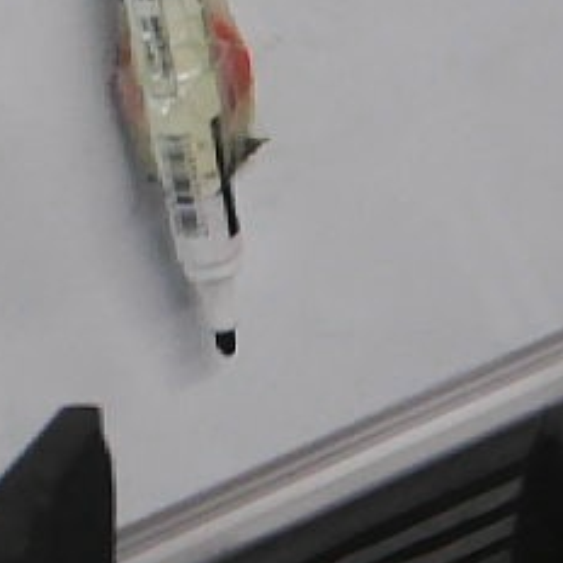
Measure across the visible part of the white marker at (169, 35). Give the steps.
Actual span ≈ 1.7 cm
Edges: (130, 42), (207, 29)
Span in pixels = sqrt((207 - 130)^2 + (42 - 29)^2) = 78 px
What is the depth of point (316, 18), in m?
0.277
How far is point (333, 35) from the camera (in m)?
0.280
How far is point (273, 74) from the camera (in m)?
0.277
